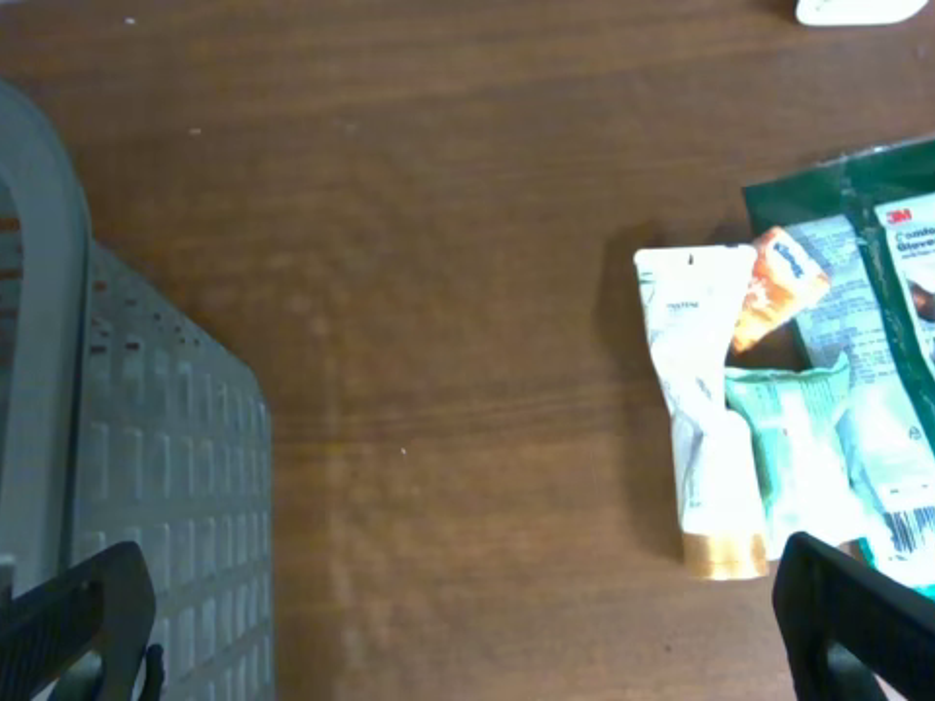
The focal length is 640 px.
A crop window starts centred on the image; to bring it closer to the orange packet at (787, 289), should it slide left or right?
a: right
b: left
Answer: a: right
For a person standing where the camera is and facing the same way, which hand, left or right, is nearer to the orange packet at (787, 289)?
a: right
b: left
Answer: a: right
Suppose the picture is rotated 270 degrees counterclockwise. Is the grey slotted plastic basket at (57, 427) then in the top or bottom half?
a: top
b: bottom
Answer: a: top
